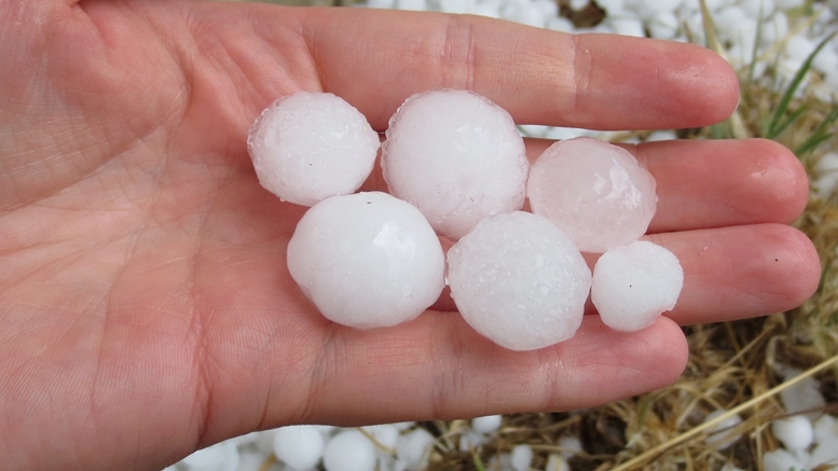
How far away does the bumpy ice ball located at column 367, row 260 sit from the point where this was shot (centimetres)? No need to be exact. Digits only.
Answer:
20
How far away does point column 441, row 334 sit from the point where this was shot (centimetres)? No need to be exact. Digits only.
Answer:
21
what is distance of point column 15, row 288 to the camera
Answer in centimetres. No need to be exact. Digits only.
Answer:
21
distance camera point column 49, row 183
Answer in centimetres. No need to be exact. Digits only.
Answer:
22
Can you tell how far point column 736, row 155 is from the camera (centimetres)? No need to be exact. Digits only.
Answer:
23
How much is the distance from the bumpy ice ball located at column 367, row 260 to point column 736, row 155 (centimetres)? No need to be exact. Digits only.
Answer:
7
